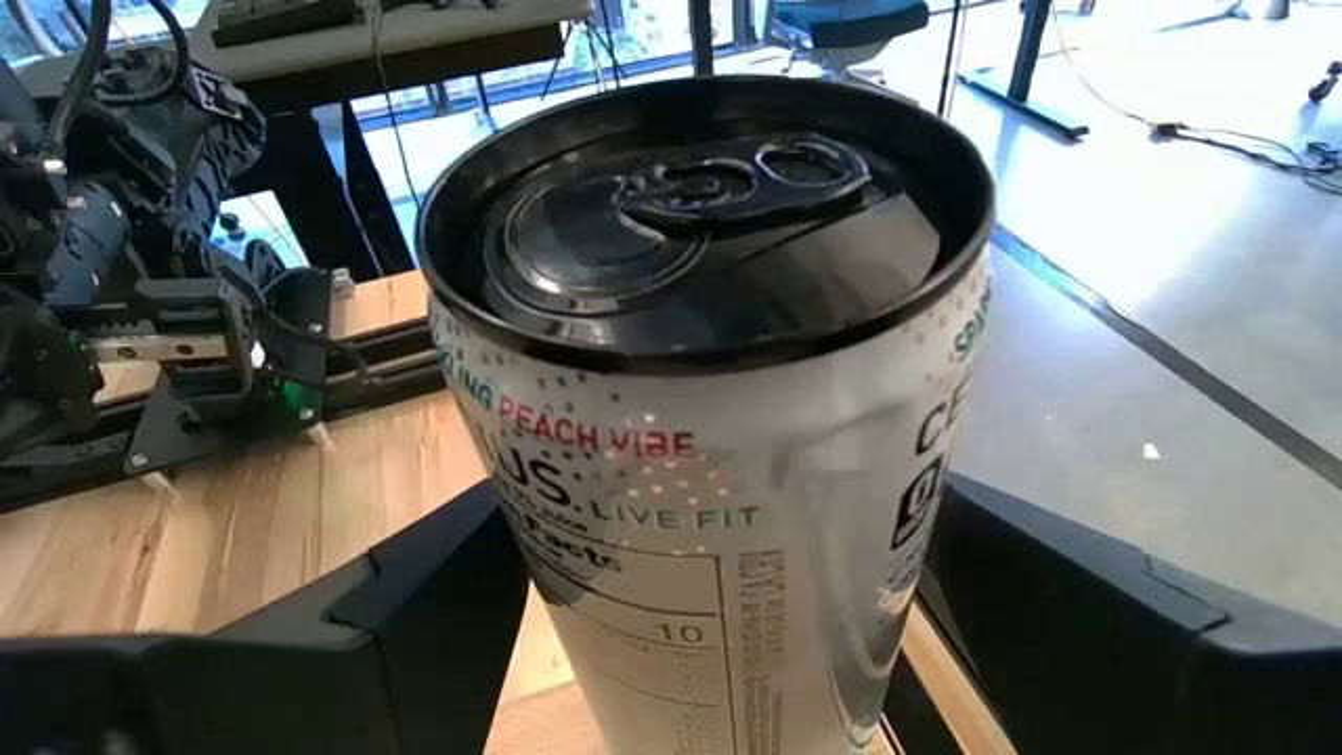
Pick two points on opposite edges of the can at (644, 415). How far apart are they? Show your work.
Actual size ≈ 5.0 cm
Edges: (462, 415), (959, 415)
Size in the image = 959 − 462 = 497 px
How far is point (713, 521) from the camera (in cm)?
6.4
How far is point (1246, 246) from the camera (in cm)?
203.9
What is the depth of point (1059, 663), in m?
0.074
